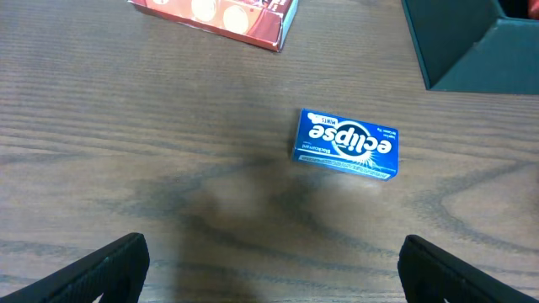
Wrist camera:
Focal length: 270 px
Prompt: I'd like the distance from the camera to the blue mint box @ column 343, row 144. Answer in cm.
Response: 20 centimetres

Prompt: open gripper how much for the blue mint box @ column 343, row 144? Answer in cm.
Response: 4 centimetres

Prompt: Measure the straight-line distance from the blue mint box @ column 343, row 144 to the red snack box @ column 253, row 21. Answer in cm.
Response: 13 centimetres

